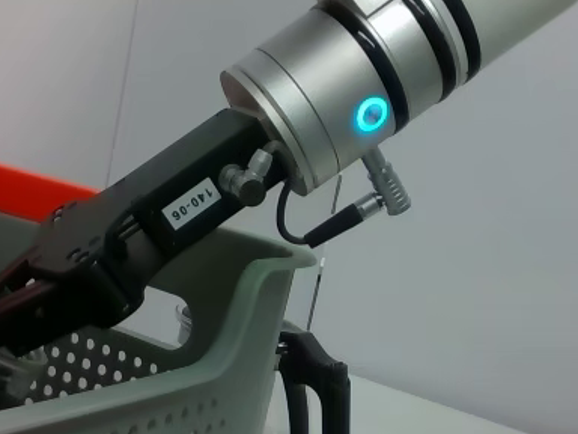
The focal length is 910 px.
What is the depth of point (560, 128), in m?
0.867
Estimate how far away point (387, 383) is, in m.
0.976
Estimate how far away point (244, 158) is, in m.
0.358
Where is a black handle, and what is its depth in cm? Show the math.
Pixel: (306, 366)
Opposite edges: (289, 421), (348, 421)
Apparent span = 348 - 289 = 59 px
True span ~ 3.9 cm
Depth = focal length * true span / apparent span = 910 * 3.9 / 59 = 60.2 cm
